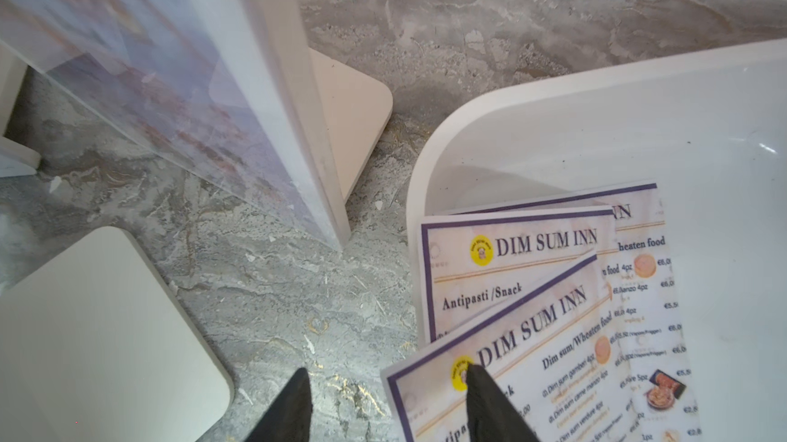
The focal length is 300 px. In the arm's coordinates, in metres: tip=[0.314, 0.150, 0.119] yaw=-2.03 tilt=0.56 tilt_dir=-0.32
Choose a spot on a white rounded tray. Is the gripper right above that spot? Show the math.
White rounded tray: pixel (492, 132)
Going straight down, the gripper lands at: (396, 369)
Gap right in the picture ≈ 0.042 m
Gap up in the picture ≈ 0.091 m
Picture right, in the arm's axes = (cos(yaw), sin(yaw)) = (cos(-2.03), sin(-2.03)) = (-0.443, -0.896)
Picture up, in the arm's axes = (-sin(yaw), cos(yaw)) = (0.896, -0.443)
Move = gap right · picture right + gap up · picture up = 0.042 · (-0.443, -0.896) + 0.091 · (0.896, -0.443) = (0.063, -0.078) m
Target = tip + move = (0.314, 0.150) + (0.063, -0.078) = (0.377, 0.072) m
Distance to move = √(0.063² + (-0.078)²) = 0.100 m
Lined up (within 0.02 m)? 0.100 ≥ 0.02, so no
